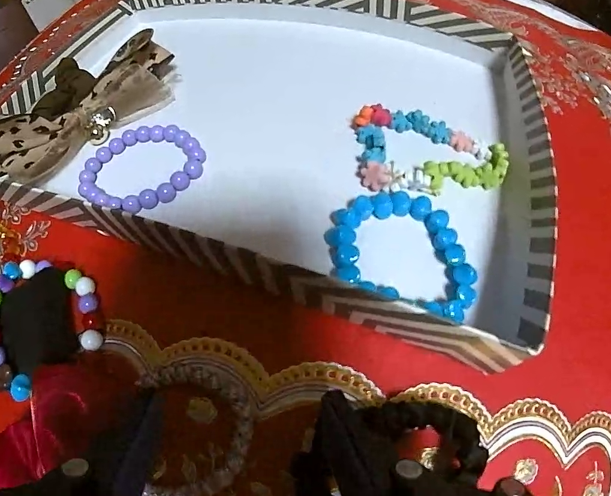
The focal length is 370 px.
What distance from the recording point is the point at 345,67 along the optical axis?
0.221m

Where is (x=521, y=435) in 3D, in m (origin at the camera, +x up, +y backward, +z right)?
(-0.069, -0.116, 0.092)

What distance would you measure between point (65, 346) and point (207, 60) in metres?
0.212

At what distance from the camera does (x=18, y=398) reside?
0.103m

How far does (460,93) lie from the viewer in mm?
210

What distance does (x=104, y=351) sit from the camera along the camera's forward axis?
0.442 ft

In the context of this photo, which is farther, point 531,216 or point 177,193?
point 177,193

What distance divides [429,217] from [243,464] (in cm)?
12.6

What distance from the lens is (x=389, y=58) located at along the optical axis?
0.228m

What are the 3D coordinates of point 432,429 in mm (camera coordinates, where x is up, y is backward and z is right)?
(-64, -118, 49)

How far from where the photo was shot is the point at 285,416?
0.404 feet

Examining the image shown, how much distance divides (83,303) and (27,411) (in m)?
0.060

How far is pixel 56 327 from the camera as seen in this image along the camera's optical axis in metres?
0.124

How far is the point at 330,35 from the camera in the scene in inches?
9.63

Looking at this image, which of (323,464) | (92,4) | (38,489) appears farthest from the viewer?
(92,4)

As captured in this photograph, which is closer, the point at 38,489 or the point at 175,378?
the point at 38,489

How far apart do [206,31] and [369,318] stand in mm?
265

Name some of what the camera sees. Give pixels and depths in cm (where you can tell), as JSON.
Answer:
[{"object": "brown braided hair tie", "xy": [235, 432]}, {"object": "red satin bow", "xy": [37, 432], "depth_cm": 9.3}]
